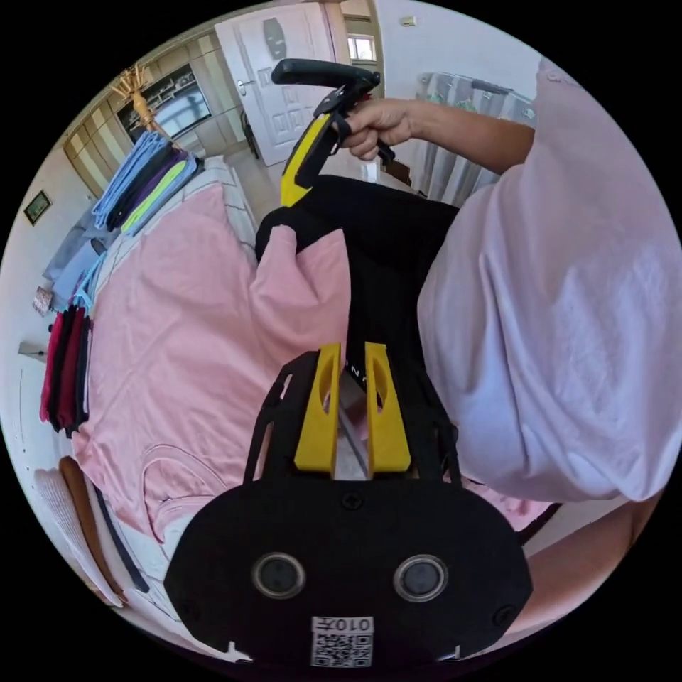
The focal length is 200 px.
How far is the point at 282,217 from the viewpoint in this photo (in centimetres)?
39.9

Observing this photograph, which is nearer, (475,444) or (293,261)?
(475,444)

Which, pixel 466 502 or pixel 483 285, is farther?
pixel 483 285

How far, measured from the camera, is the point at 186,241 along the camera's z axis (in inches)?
15.00

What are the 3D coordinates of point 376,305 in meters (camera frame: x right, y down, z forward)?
(0.058, -0.072, 0.330)

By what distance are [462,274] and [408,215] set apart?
0.838ft

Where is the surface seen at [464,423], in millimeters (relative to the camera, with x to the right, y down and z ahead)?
(137, 84, 192)

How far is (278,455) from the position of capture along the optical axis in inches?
2.52

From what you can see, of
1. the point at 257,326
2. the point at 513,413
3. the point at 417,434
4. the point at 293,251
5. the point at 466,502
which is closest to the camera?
the point at 466,502

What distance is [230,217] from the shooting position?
1.479 ft

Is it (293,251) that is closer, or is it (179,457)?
(179,457)

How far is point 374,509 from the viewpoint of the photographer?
4.4 cm

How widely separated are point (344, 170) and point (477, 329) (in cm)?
250.0

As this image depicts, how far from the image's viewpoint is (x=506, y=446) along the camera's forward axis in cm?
15.8

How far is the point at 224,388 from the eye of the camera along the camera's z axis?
249 mm

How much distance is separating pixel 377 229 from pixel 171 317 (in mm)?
449

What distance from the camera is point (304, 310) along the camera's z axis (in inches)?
12.33

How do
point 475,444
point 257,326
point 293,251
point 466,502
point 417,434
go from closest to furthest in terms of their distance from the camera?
point 466,502, point 417,434, point 475,444, point 257,326, point 293,251

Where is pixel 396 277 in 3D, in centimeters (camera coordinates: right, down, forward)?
(9.6, -12.7, 33.9)

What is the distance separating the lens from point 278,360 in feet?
0.894

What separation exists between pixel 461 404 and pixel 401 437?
0.166 metres

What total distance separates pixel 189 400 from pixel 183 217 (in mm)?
621

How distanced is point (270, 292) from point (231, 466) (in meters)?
0.271
